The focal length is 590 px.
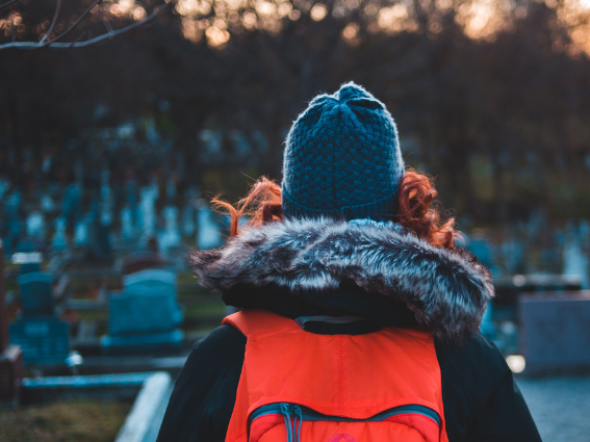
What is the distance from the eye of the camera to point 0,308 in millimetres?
4678

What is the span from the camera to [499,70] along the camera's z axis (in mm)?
19478

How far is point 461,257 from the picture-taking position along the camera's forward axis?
4.66ft

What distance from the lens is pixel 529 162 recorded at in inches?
1026

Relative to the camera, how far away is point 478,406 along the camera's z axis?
4.37ft

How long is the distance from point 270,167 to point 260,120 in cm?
136

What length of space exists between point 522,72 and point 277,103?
981 centimetres

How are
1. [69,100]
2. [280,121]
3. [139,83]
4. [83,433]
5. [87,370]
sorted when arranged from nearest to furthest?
1. [83,433]
2. [87,370]
3. [69,100]
4. [280,121]
5. [139,83]

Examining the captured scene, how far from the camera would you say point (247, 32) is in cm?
1369

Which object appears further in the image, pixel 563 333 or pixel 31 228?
pixel 31 228

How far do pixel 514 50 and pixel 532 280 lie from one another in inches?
490

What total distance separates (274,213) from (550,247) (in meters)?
16.1

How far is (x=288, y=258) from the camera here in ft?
4.47

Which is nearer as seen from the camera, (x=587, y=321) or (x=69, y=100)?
(x=587, y=321)

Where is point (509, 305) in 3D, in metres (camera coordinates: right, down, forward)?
(3.35, 1.32, 8.97)

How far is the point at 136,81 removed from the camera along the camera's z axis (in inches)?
650

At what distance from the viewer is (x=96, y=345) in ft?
24.2

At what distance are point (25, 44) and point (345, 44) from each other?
544 inches

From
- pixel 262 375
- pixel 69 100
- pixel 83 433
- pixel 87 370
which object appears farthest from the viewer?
pixel 69 100

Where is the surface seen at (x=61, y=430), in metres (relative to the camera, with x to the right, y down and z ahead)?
(-1.60, 1.45, 4.23)

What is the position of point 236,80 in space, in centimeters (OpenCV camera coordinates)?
(-143, -352, 1521)

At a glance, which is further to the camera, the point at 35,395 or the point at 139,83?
the point at 139,83

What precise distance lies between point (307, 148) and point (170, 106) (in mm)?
20275
